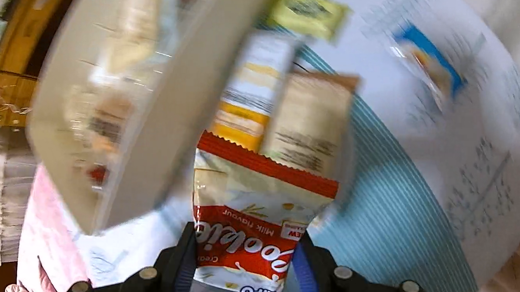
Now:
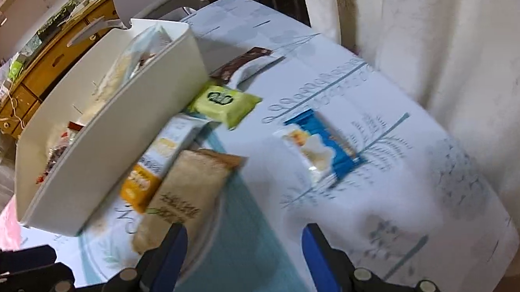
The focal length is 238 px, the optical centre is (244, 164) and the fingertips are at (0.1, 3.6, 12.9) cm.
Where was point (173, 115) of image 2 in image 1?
[248, 35]
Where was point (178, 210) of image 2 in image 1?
[309, 149]
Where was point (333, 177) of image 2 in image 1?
[450, 97]
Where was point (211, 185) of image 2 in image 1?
[338, 112]
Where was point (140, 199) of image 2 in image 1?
[249, 145]
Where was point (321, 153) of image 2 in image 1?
[442, 75]
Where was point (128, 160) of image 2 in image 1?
[199, 103]
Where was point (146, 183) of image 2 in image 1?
[249, 123]
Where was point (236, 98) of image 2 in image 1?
[327, 8]
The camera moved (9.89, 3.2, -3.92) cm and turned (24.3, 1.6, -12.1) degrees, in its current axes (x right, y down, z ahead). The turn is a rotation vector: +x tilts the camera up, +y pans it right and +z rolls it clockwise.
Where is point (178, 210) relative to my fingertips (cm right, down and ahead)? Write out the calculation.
In image 1: (309, 149)
Lens distortion: small
With the camera's turn undone = (309, 149) rotated by (-24.3, -1.6, 12.1) degrees = (297, 268)
Disparity in x = 297 - 178 = 119 px
Pixels from centre = 297 - 244 = 53 px
Depth = (focal length * move right - pixels from centre * move ahead) / disparity = (238 * 9.89 - 53 * (-3.92)) / 119 = (2353.82 - (-207.76)) / 119 = 2561.58 / 119 = 21.5 cm
Right of the camera ≈ -6.2 cm
Down from the camera ≈ 4.3 cm
Offset = (right, down, depth) - fingertips = (-6.2, 4.3, 21.5) - (0.1, 3.6, 12.9) = (-6.3, 0.7, 8.6) cm
Between the fingers? no
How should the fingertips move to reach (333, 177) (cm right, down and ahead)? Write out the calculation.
In image 1: (450, 97)
Lens distortion: too large to triangulate
Depth by eye ≈ 18.6 cm
Right of the camera ≈ 7.3 cm
Down from the camera ≈ 1.0 cm
Offset = (right, down, depth) - fingertips = (7.3, 1.0, 18.6) - (0.1, 3.6, 12.9) = (7.2, -2.6, 5.7) cm
Between the fingers? no
